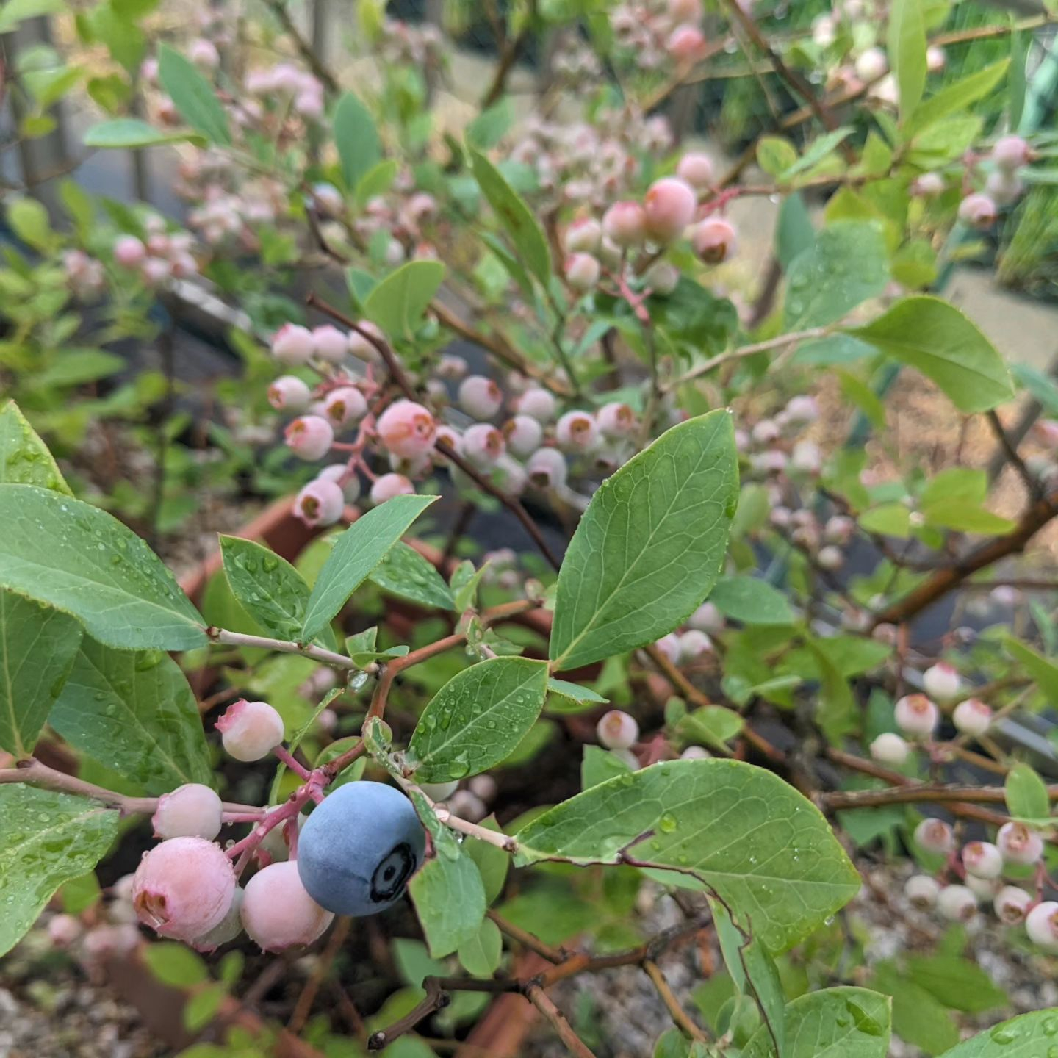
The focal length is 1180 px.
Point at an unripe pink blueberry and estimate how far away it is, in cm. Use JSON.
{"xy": [183, 887], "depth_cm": 13.8}
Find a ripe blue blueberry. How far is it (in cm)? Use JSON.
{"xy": [360, 848], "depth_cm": 13.4}
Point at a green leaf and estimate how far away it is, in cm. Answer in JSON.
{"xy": [709, 839], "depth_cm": 14.2}
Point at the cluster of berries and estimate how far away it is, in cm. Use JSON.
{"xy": [281, 889], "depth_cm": 14.3}
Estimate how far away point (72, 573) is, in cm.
13.9
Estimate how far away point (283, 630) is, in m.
0.16
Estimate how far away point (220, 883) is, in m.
0.14
